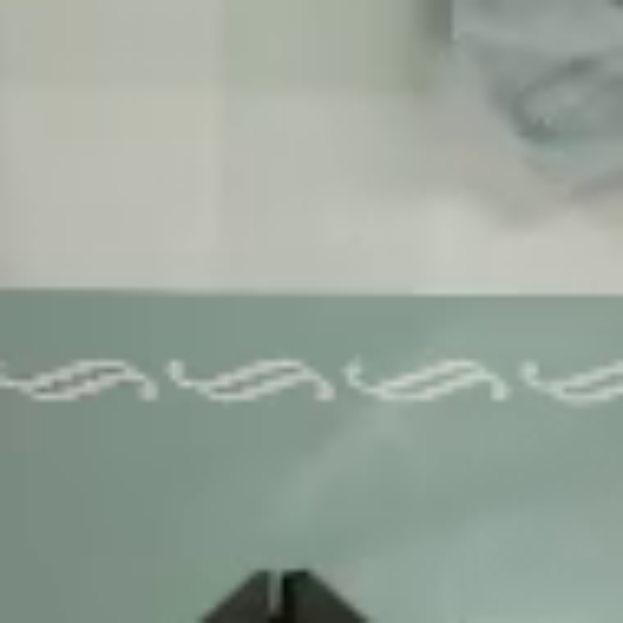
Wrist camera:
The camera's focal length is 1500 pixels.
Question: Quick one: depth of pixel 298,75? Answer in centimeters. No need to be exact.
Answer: 29 centimeters

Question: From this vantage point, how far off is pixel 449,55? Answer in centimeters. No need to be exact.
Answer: 29 centimeters

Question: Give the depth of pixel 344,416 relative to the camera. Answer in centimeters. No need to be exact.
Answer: 32 centimeters

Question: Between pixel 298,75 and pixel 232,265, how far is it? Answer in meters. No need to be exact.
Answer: 0.04 meters

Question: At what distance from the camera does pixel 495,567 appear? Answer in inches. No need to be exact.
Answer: 13 inches

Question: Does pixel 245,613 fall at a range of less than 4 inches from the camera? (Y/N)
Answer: N

